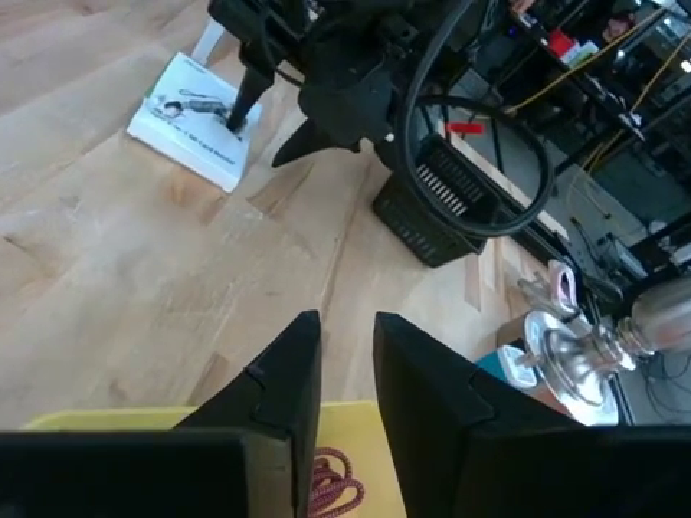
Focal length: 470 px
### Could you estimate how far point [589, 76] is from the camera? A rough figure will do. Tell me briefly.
Somewhere near 364 cm.

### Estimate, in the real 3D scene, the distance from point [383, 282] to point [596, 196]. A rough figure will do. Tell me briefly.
403 cm or so.

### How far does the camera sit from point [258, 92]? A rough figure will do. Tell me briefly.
Depth: 34 cm.

